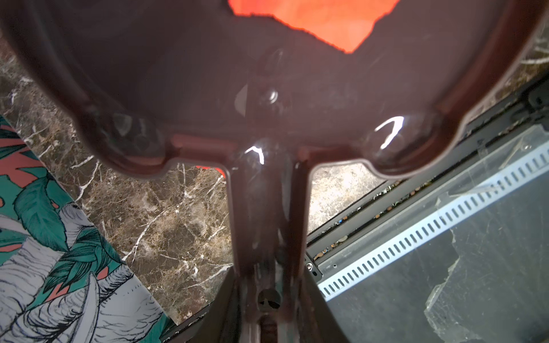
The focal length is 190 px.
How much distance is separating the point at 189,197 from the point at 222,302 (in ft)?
1.185

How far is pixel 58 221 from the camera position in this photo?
0.442 metres

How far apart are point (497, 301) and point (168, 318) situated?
2.340ft

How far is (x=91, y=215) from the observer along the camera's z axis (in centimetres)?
43.6

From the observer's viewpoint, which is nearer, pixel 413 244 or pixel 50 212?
pixel 413 244

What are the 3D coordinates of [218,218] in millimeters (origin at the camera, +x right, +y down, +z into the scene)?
(-103, 100, 395)

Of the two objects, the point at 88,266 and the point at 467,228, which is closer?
the point at 467,228

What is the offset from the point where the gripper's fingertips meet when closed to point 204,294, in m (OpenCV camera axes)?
(-0.144, 0.218, 0.336)

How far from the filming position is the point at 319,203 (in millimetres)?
363

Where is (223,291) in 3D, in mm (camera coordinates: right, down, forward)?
(-17, 44, 73)

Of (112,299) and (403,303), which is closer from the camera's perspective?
(403,303)

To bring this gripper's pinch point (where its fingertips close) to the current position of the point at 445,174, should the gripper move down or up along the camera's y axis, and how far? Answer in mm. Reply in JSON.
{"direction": "up", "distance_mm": 37}

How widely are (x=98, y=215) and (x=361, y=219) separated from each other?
22.11 inches

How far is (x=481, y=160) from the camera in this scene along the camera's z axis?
314mm

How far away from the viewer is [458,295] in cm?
35.3

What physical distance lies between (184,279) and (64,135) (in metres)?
0.391

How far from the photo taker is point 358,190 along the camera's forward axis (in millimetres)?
350

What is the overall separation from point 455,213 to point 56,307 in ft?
2.451

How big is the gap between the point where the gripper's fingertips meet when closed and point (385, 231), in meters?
0.342

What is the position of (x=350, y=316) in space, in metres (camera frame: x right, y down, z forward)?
(0.165, 0.286, 0.390)

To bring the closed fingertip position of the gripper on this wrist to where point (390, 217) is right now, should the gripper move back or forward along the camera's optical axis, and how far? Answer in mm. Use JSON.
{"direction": "forward", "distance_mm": 256}

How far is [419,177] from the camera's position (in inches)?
13.08

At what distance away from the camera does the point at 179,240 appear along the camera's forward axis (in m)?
0.417

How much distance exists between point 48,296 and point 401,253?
0.666 m

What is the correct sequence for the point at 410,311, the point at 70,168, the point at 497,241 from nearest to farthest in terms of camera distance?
1. the point at 497,241
2. the point at 410,311
3. the point at 70,168

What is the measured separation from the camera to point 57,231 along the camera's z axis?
430 mm

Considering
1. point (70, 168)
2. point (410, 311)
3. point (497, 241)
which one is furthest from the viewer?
point (70, 168)
